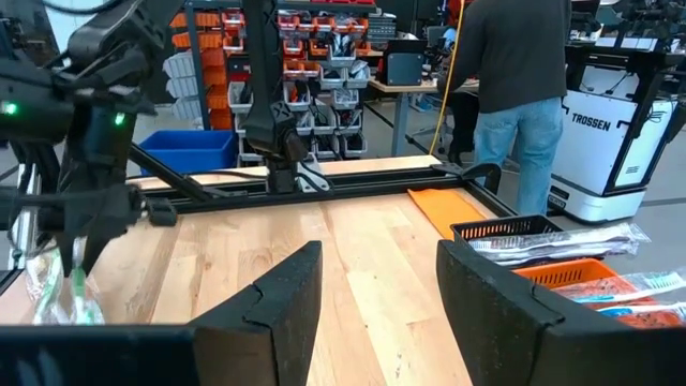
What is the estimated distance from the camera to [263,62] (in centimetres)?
52.2

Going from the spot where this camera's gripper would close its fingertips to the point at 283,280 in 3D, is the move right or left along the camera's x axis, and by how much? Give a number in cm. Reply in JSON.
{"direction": "left", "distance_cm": 2.4}

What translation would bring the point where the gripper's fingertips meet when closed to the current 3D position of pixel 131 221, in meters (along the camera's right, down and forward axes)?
(-0.228, 0.009, 0.242)

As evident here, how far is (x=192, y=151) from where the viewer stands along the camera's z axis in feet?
6.754

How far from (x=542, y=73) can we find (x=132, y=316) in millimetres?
1475

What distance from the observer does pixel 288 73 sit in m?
2.088

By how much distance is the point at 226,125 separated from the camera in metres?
2.514

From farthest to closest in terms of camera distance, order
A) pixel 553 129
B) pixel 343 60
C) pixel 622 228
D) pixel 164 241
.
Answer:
pixel 343 60, pixel 553 129, pixel 164 241, pixel 622 228

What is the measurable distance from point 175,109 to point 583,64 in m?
2.740

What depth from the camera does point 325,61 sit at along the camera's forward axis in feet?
6.874

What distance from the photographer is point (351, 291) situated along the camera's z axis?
1.443 ft

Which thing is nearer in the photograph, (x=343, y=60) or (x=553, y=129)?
(x=553, y=129)

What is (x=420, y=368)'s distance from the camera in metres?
0.343

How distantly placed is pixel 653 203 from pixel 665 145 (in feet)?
2.066

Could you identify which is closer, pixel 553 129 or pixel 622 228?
pixel 622 228

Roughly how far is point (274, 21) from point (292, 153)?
0.674 ft

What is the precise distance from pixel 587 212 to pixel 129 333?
2656 mm

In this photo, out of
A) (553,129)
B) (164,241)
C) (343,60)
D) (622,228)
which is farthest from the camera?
(343,60)

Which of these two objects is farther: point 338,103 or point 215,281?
point 338,103

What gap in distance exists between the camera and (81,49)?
33.0 centimetres

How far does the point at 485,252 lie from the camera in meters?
0.457

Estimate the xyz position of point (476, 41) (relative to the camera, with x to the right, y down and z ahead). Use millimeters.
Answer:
(495, -572, 1290)

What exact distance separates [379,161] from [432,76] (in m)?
1.771

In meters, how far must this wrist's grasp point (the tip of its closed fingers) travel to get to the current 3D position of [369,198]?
0.556

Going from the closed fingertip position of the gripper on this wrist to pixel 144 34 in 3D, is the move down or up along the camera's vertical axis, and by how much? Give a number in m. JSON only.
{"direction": "up", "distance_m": 0.181}

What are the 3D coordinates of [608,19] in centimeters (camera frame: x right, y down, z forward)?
(147.6, -97.4, 191.7)

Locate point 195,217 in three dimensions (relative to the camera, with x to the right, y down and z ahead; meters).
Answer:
(-0.254, 0.039, 0.590)
